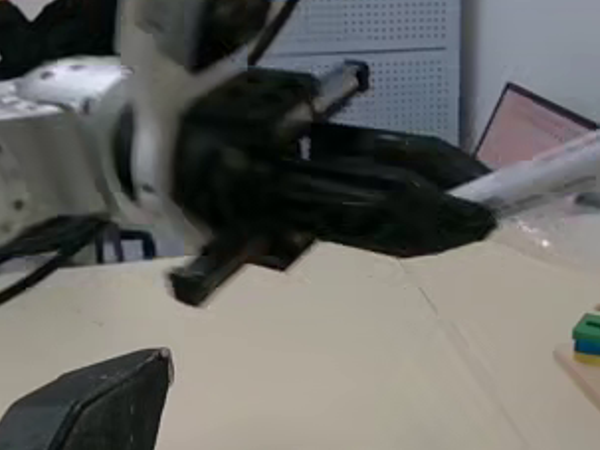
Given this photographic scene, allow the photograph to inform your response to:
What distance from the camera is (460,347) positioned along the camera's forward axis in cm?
59.7

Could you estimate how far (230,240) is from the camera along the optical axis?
26.6 centimetres

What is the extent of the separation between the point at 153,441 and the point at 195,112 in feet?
0.581

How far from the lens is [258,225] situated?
0.263 meters

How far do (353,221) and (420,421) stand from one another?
0.300 m

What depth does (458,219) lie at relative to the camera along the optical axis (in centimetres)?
24.2

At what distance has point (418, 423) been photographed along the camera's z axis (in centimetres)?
50.9

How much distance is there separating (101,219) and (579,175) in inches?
6.89

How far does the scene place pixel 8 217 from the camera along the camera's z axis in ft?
0.967

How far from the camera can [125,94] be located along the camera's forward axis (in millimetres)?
275

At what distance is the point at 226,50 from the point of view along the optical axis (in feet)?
0.815

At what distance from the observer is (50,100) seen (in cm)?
28.8

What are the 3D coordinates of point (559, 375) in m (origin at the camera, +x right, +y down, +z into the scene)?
(0.189, 0.110, 0.550)

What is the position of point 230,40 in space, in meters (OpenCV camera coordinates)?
(-0.021, -0.056, 0.246)

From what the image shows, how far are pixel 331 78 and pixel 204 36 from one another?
6.5cm

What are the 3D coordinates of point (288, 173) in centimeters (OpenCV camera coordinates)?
(-0.3, -1.7, 26.2)
